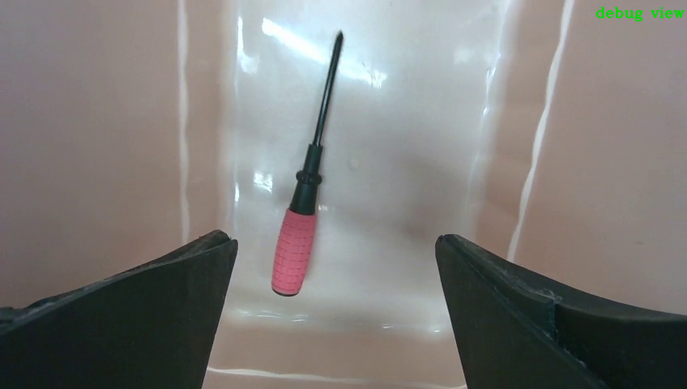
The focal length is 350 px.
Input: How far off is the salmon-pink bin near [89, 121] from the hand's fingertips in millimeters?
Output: ~98 millimeters
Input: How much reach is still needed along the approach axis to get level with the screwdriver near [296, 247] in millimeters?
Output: ~32 millimeters
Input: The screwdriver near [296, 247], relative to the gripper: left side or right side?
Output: Left
